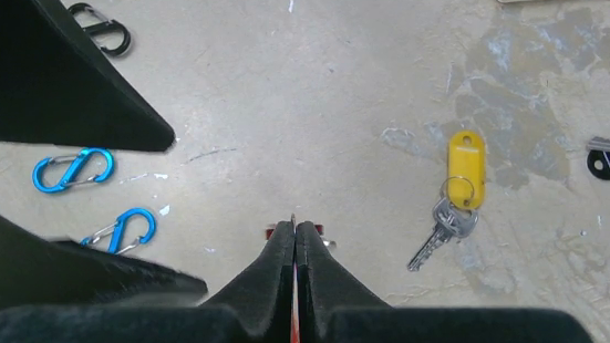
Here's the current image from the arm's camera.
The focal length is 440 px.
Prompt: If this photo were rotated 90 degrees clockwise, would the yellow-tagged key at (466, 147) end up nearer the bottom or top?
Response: bottom

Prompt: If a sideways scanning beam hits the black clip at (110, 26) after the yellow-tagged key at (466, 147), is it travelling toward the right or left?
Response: left

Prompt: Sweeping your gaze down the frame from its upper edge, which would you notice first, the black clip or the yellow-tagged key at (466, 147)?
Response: the black clip

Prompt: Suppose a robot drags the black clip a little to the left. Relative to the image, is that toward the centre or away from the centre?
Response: away from the centre

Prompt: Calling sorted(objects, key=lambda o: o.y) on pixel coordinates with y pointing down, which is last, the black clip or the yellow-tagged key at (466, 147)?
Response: the yellow-tagged key

